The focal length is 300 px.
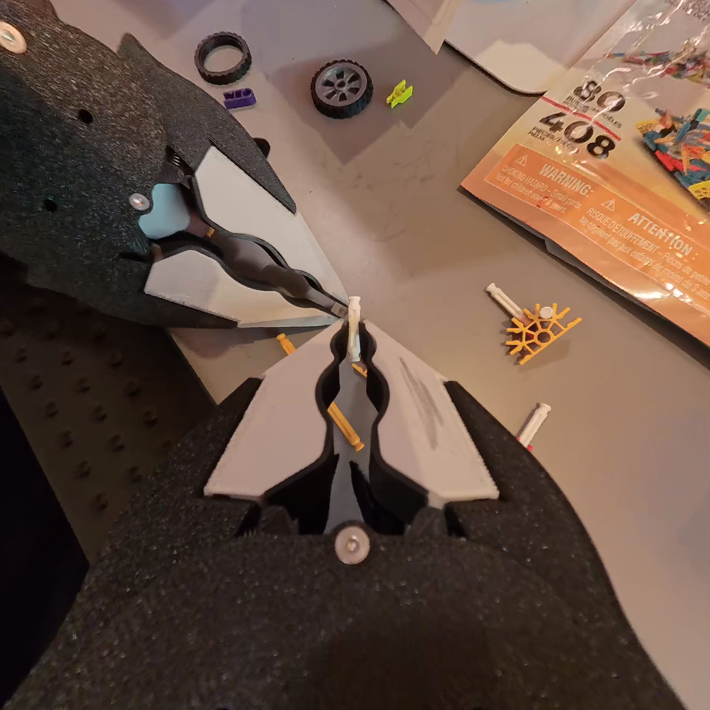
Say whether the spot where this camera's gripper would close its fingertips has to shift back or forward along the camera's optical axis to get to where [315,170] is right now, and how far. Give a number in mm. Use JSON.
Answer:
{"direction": "forward", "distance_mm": 63}

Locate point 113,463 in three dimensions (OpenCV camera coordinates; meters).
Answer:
(-0.135, 0.061, 0.167)

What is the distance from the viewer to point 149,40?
250 mm

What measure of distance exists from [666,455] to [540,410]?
0.228 feet

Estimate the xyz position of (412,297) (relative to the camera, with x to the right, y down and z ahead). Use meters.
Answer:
(0.037, -0.037, 0.192)

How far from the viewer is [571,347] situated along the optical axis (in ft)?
0.58

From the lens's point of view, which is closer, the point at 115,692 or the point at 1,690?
the point at 115,692

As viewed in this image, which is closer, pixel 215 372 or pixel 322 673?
pixel 322 673

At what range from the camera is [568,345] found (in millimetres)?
177

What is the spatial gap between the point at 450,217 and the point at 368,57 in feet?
0.49

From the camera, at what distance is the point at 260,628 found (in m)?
0.04

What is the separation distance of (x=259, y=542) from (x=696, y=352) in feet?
0.80

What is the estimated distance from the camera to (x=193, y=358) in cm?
19.7

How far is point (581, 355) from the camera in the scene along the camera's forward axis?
0.18 m

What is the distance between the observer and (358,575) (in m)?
0.05

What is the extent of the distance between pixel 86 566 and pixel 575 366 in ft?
1.06

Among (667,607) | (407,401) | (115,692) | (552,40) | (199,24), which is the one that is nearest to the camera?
(115,692)

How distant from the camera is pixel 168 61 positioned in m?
0.24

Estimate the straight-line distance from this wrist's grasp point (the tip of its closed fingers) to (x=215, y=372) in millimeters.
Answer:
104

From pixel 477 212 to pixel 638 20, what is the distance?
0.596 feet

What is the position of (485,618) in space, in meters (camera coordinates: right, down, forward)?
(0.019, 0.038, 0.043)

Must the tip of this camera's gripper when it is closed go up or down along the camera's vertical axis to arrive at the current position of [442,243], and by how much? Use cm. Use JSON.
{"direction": "up", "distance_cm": 5.8}

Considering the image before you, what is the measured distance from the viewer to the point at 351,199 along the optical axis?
0.684 ft

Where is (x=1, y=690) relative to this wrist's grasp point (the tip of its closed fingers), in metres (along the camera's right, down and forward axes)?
(-0.184, 0.188, 0.002)

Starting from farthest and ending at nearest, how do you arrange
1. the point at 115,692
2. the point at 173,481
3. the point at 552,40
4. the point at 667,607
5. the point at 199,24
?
the point at 199,24
the point at 552,40
the point at 667,607
the point at 173,481
the point at 115,692

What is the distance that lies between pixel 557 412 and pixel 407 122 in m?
0.22
